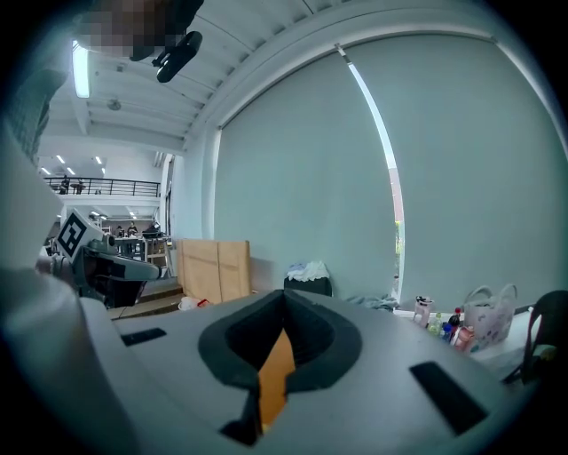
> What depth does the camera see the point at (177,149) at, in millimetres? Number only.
1897
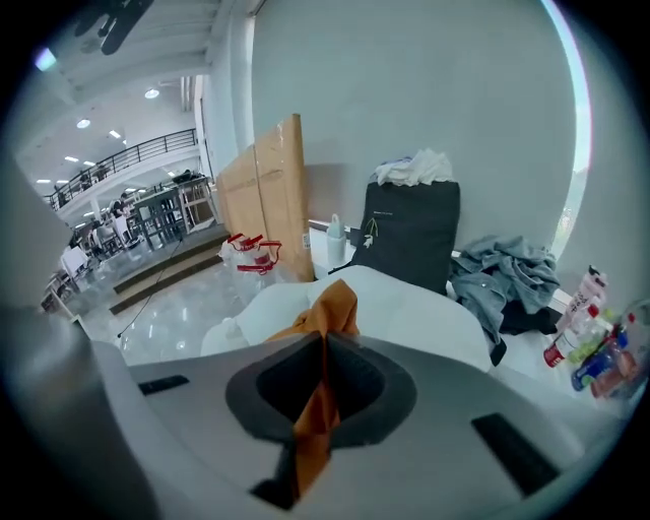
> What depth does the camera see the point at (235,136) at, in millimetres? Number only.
910
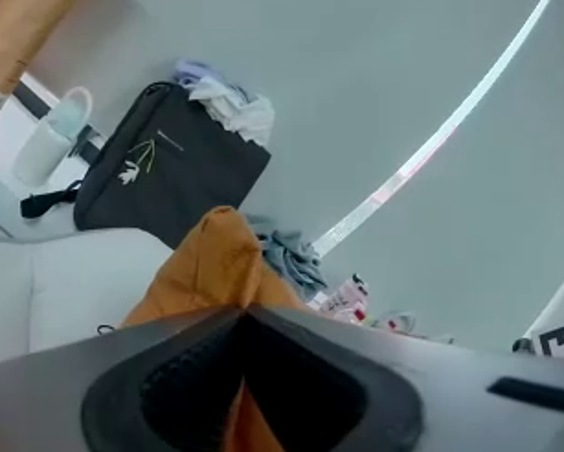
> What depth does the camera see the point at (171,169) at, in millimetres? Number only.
516
